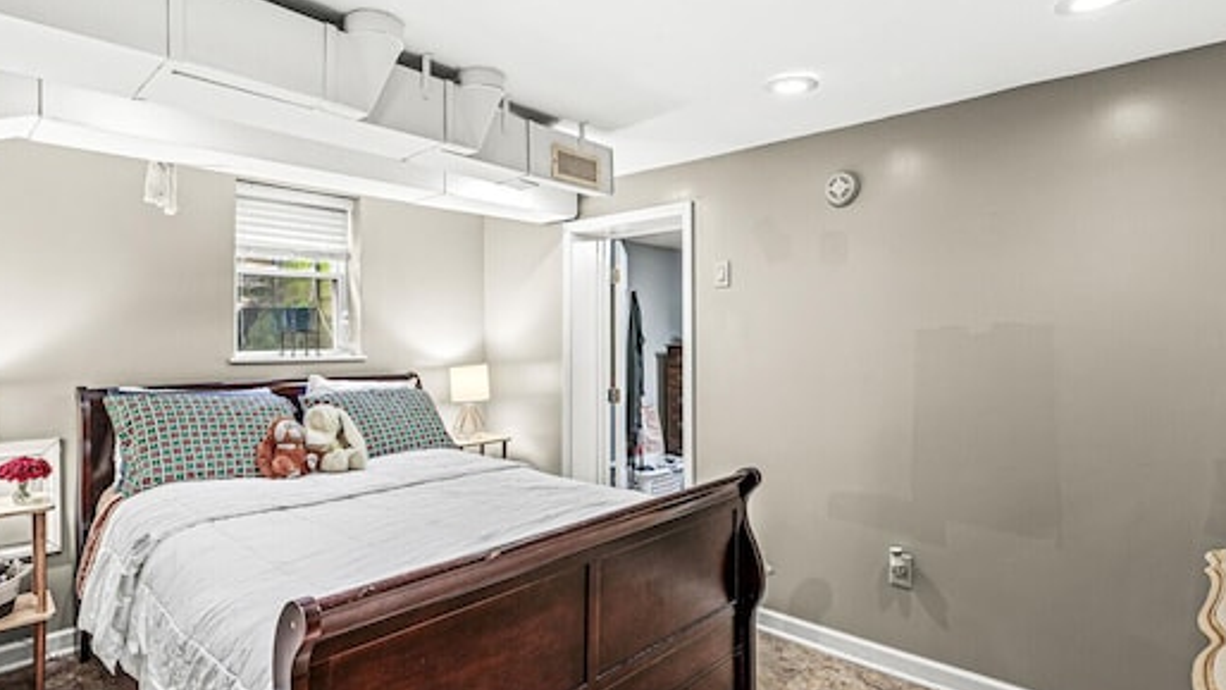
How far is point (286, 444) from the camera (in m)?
3.13
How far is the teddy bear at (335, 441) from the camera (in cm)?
328.1
